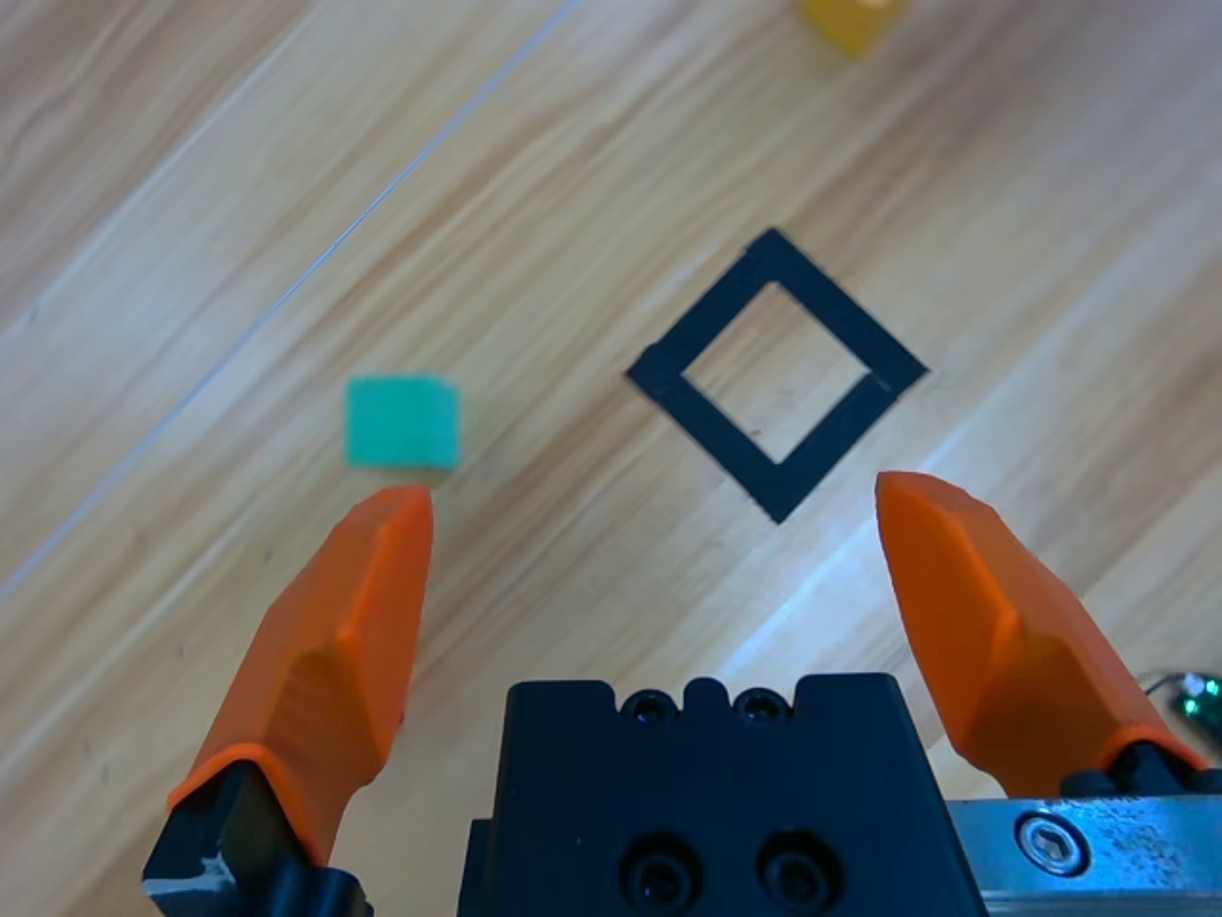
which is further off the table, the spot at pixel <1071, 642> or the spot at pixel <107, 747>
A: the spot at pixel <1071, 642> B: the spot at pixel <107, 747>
A
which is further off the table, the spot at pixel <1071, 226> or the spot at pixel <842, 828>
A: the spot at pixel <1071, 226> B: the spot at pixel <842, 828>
B
